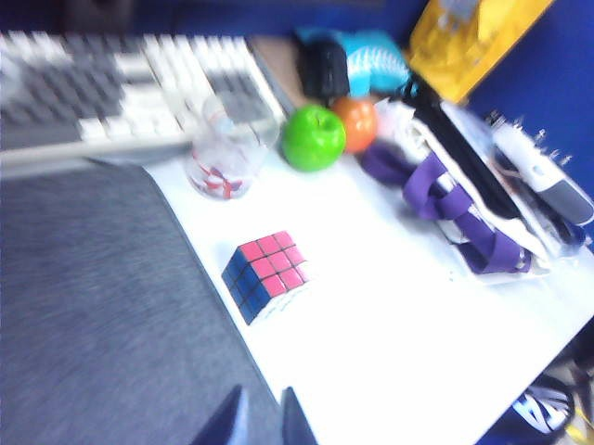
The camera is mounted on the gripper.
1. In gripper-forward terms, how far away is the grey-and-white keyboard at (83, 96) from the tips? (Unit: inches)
13.7 in.
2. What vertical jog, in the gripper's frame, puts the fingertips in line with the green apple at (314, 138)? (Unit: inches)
2.9 in down.
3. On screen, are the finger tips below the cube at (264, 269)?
Yes.
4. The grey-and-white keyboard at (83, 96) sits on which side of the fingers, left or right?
Left.
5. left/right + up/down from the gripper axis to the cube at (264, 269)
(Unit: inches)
1.1 in left / 5.1 in down.
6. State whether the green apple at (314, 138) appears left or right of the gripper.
Right.
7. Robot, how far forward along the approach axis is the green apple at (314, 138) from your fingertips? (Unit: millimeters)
420 mm.
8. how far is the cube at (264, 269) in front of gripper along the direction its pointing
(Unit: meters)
0.232 m.
